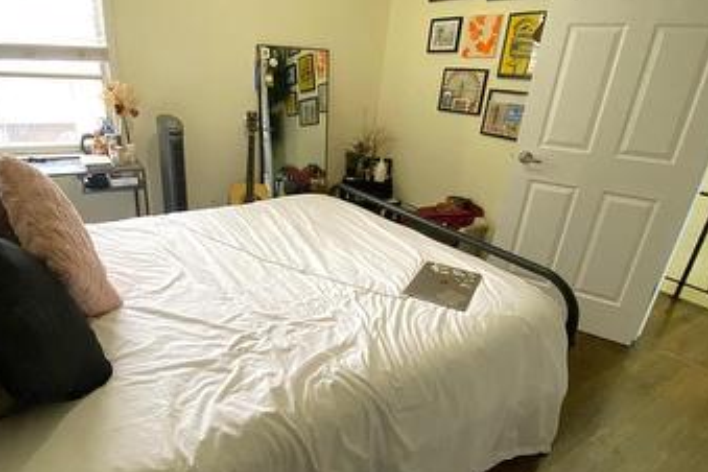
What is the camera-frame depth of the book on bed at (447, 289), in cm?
157.7
